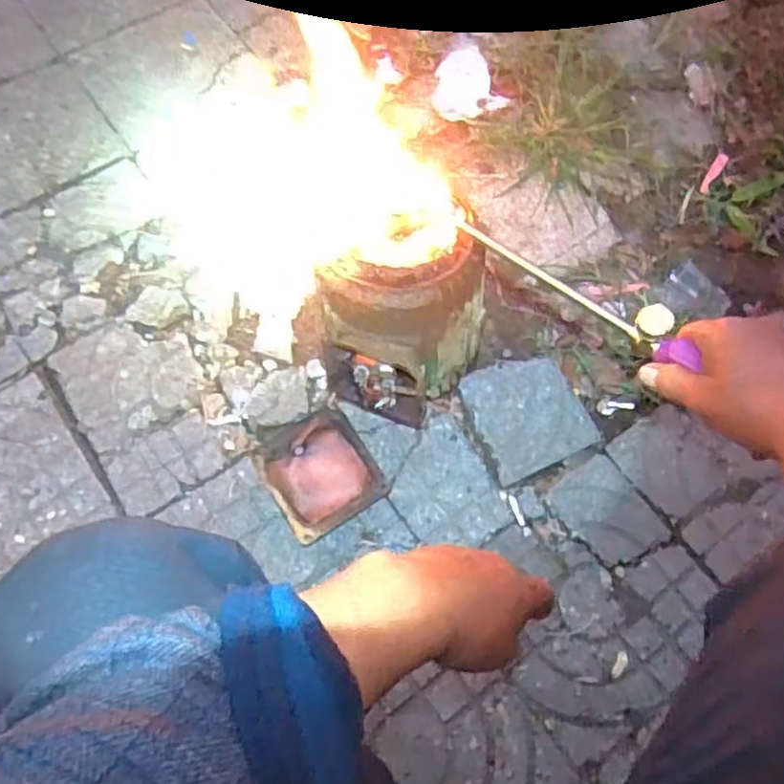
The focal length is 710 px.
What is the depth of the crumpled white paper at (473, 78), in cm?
105.9
